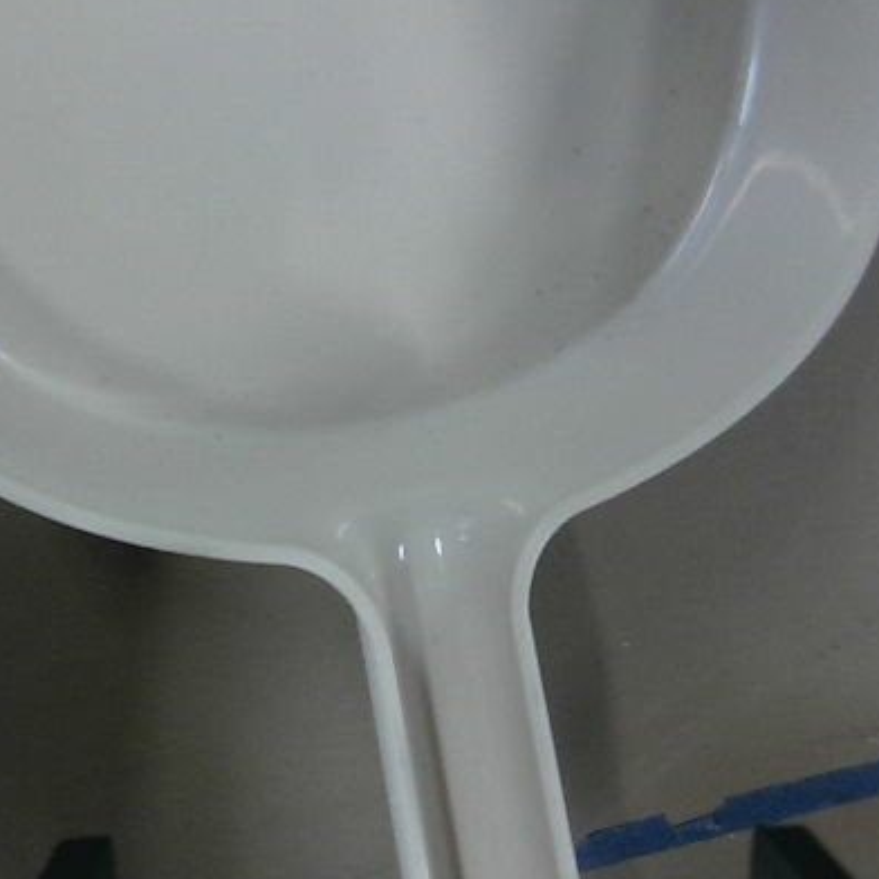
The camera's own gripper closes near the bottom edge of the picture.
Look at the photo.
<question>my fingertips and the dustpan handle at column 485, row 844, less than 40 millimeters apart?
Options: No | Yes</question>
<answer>Yes</answer>
